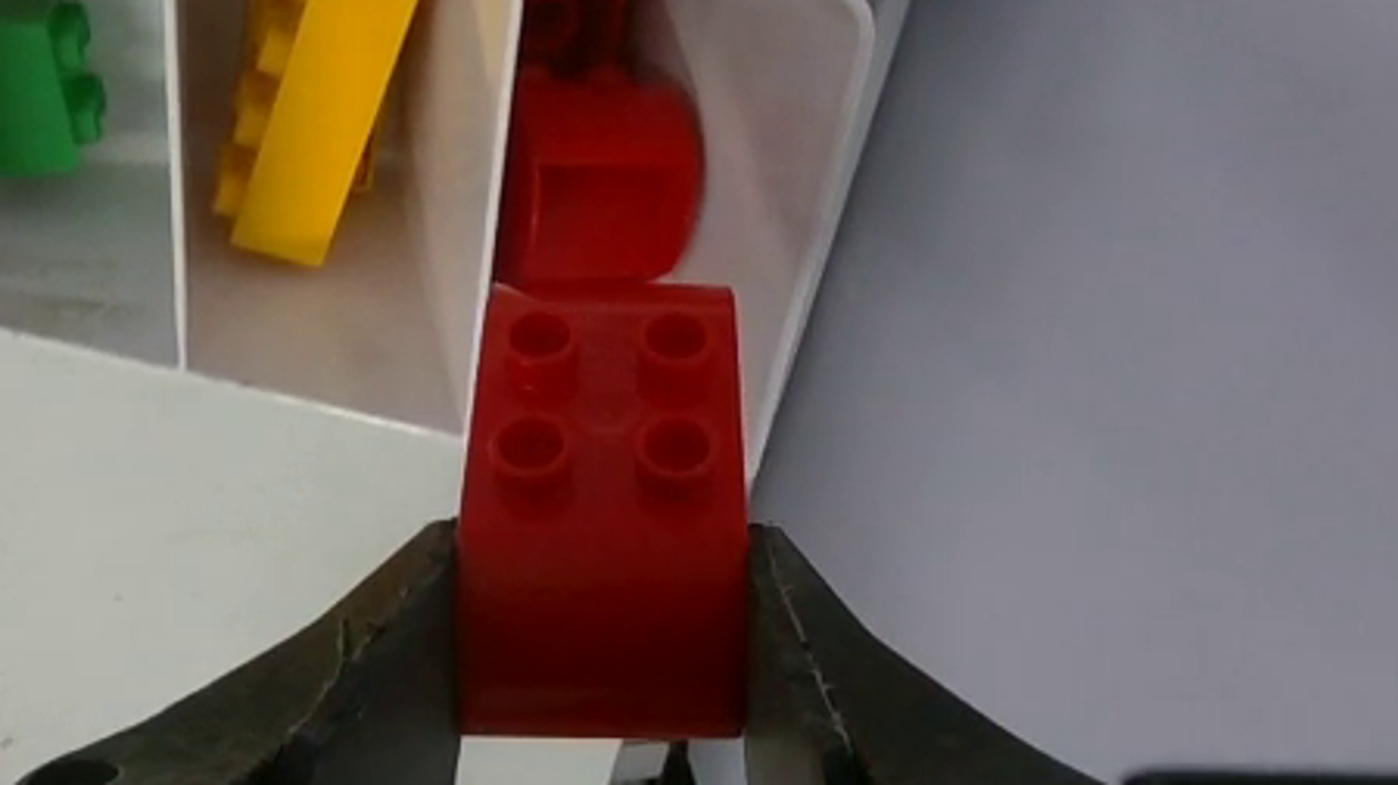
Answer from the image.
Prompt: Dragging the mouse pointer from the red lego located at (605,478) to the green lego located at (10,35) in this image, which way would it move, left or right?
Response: left

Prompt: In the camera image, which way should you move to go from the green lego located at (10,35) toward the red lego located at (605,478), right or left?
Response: right

